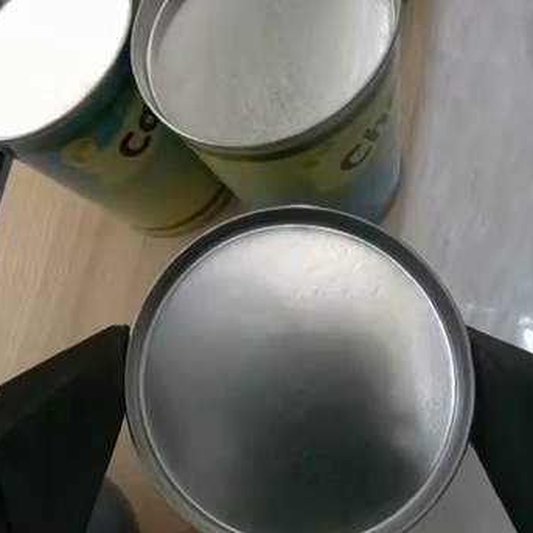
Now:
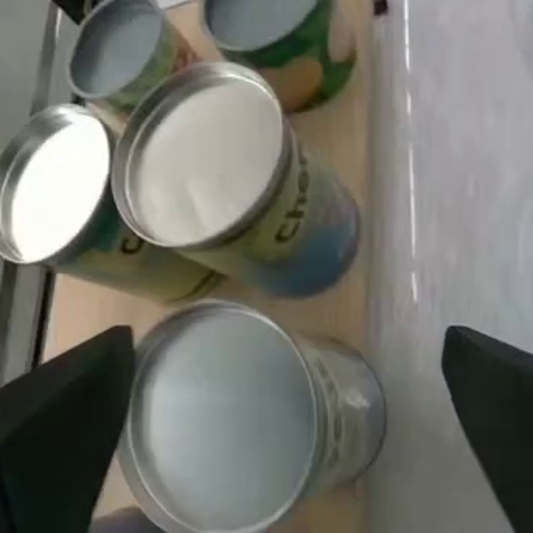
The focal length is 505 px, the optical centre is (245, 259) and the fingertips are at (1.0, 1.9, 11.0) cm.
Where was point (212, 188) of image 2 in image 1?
[275, 76]
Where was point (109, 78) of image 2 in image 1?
out of view
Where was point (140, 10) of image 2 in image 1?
out of view
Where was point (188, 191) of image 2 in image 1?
[239, 75]
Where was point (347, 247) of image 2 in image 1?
[389, 198]
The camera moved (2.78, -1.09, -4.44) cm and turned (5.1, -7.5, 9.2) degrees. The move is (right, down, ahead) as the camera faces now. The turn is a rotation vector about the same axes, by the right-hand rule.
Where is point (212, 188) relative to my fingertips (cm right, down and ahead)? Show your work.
In image 1: (275, 76)
Lens distortion: small
Without the rotation = (275, 76) rotated by (-5.1, 7.5, -9.2) degrees = (314, 116)
Shift in x = 314 − 212 = 102 px
Pixels from centre = 314 − 245 = 69 px
Depth = (focal length × move right − pixels from centre × move ahead) / shift = (505 × 2.78 − 69 × (-4.44)) / 102 = (1403.9 − (-306.36)) / 102 = 1710.26 / 102 = 16.8 cm
Right of the camera = (x − centre x) × depth / focal length = (212 − 245) × 16.8 / 505 = -1.1 cm
Down from the camera = (y − centre y) × depth / focal length = (188 − 259) × 16.8 / 505 = -2.4 cm
Offset = (right, down, depth) − fingertips = (-1.1, -2.4, 16.8) − (1.0, 1.9, 11.0) = (-2.1, -4.3, 5.8) cm
Between the fingers? no
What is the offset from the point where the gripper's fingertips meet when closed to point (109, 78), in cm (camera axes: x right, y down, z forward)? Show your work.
In image 1: out of view, so can't triangulate
Estimated depth ≈ 26.3 cm
Right of the camera = (x − centre x) × depth / focal length = (109 − 245) × 26.3 / 505 = -7.1 cm
Down from the camera = (y − centre y) × depth / focal length = (78 − 259) × 26.3 / 505 = -9.4 cm
Offset = (right, down, depth) − fingertips = (-7.1, -9.4, 26.3) − (1.0, 1.9, 11.0) = (-8.1, -11.3, 15.3) cm
Between the fingers? no
